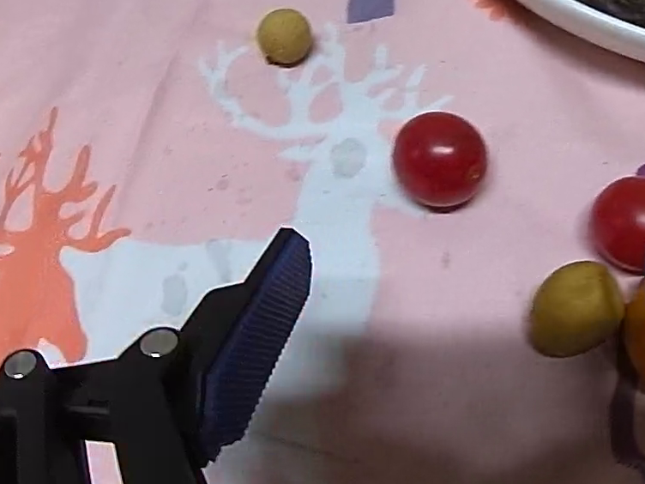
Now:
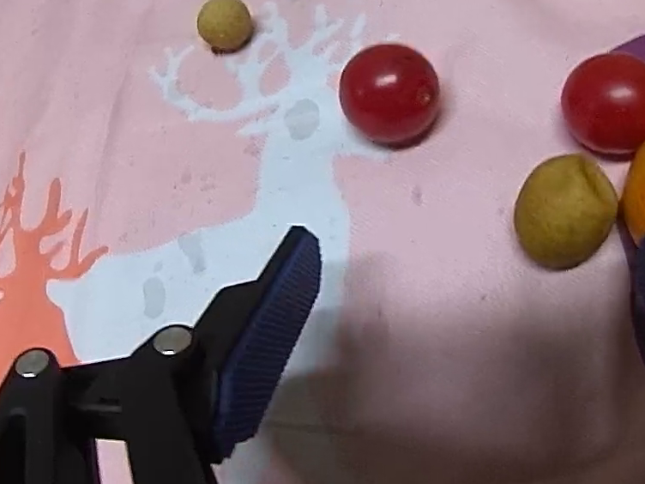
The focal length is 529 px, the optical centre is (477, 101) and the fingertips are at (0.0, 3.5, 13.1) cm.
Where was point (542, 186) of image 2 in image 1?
[567, 288]
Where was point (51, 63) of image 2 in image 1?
[96, 19]
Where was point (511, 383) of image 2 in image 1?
[497, 440]
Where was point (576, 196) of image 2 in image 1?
[594, 304]
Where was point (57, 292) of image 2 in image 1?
[70, 261]
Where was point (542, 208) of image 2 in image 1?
[562, 307]
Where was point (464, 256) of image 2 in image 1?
[477, 325]
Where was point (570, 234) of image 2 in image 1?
[581, 334]
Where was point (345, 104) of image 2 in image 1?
[395, 159]
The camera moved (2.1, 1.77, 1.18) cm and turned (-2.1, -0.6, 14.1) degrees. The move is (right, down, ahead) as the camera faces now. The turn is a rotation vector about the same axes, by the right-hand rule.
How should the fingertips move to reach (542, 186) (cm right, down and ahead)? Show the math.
Same point in image 1: (567, 288)
Lens distortion: too large to triangulate
Estimated depth: about 12.8 cm
Right of the camera = (x - centre x) * depth / focal length = (542 - 477) * 12.8 / 529 = 1.6 cm
Down from the camera = (y - centre y) * depth / focal length = (186 - 101) * 12.8 / 529 = 2.1 cm
Offset = (right, down, depth) - fingertips = (1.6, 2.1, 12.8) - (0.0, 3.5, 13.1) = (1.6, -1.4, -0.3) cm
Between the fingers? maybe
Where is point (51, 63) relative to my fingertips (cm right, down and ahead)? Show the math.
Same point in image 1: (96, 19)
Lens distortion: too large to triangulate
Estimated depth: about 20.4 cm
Right of the camera: about -21.7 cm
Down from the camera: about -1.9 cm
Offset = (right, down, depth) - fingertips = (-21.7, -1.9, 20.4) - (0.0, 3.5, 13.1) = (-21.7, -5.4, 7.3) cm
Between the fingers? no
